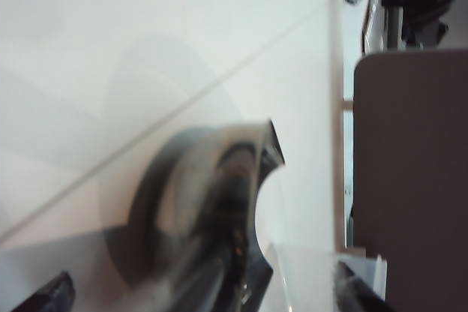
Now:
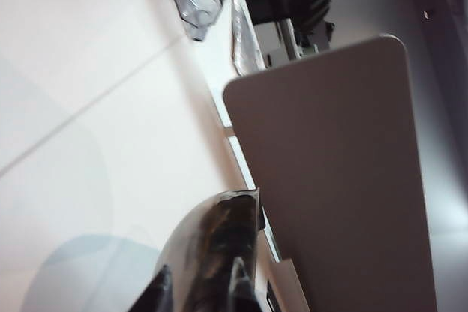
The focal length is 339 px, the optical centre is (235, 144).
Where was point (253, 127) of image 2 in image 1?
[376, 107]
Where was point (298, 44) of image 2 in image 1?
[402, 38]
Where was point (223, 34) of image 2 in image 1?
[362, 5]
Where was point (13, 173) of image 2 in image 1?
[232, 79]
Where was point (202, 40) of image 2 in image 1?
[354, 3]
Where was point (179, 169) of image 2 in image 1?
[311, 126]
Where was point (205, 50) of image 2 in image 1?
[351, 16]
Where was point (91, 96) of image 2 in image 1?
[281, 29]
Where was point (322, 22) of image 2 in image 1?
[437, 21]
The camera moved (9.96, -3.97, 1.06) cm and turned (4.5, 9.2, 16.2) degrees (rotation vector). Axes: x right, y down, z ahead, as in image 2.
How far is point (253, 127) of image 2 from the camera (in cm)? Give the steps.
Same point in image 1: (376, 107)
Lens distortion: small
With the camera's turn undone = (376, 107) rotated by (-4.5, -9.2, -16.2) degrees = (304, 106)
Disparity in x = 304 − 253 = 51 px
Pixels from centre = 304 − 235 = 69 px
Depth = (focal length × move right − pixels from centre × move ahead) ÷ disparity = (339 × 9.96 − 69 × 1.06) ÷ 51 = (3376.44 − 73.14) ÷ 51 = 3303.3 ÷ 51 = 64.8 cm
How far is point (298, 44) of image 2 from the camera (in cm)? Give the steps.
Same point in image 1: (402, 38)
Lens distortion: small
With the camera's turn undone = (402, 38) rotated by (-4.5, -9.2, -16.2) degrees = (307, 40)
Disparity in x = 307 − 298 = 9 px, too small to triangulate
Depth by eye ≈ 348.7 cm
